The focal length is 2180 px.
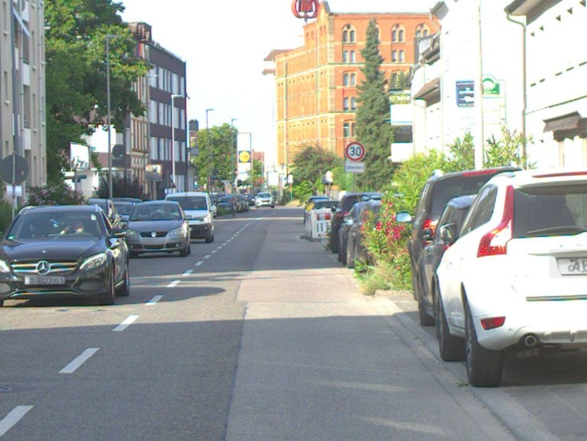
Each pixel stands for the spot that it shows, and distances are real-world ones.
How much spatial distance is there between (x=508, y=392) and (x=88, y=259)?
47.5 feet

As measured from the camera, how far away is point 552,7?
64079mm

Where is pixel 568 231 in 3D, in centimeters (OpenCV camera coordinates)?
(205, 8, 1640)

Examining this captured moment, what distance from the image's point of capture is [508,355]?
16640 mm

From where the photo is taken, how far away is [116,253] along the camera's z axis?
101ft

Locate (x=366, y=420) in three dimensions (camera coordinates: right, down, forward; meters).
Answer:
(0.50, 1.35, 14.90)

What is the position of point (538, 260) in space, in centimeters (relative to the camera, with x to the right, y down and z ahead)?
(182, 29, 1635)

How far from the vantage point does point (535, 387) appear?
57.0ft

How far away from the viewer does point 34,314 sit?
27471mm

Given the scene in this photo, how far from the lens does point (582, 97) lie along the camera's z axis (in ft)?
186

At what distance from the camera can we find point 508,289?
1643cm

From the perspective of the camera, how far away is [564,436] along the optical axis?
13.8 metres

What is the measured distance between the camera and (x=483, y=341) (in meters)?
19.6
